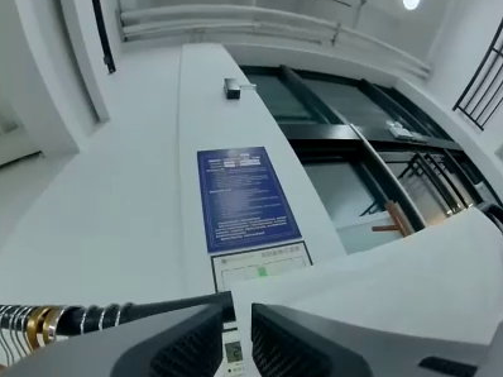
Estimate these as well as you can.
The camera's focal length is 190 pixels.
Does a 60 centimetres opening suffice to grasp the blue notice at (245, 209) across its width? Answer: Yes.
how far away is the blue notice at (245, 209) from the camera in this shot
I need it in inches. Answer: It's roughly 25.0 inches from the lens.
